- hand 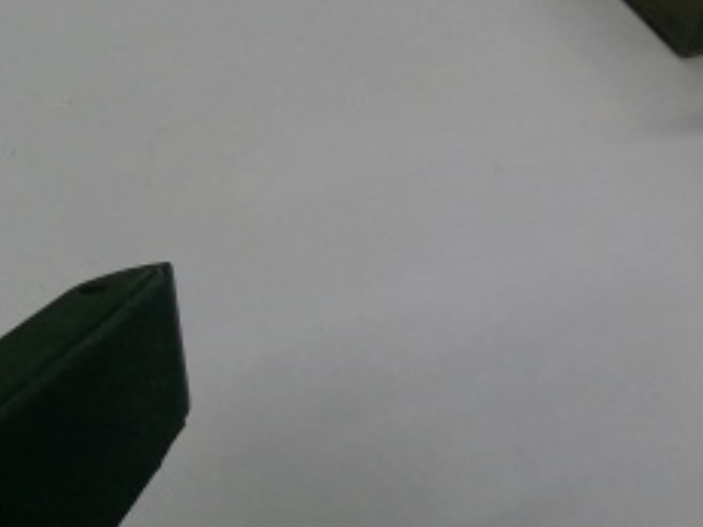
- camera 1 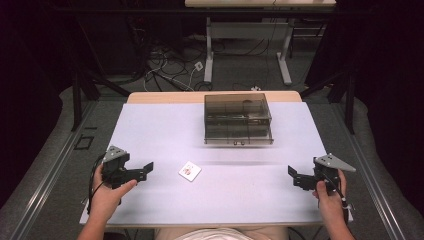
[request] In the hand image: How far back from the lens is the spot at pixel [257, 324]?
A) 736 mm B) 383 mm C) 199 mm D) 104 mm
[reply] C
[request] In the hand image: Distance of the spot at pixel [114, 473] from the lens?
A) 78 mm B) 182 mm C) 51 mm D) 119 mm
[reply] A
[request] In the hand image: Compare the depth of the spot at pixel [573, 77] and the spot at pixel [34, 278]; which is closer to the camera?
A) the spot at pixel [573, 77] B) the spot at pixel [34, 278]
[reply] B
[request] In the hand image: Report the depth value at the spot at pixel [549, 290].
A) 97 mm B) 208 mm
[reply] B
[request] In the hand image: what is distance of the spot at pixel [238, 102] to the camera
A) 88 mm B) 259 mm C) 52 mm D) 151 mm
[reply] B
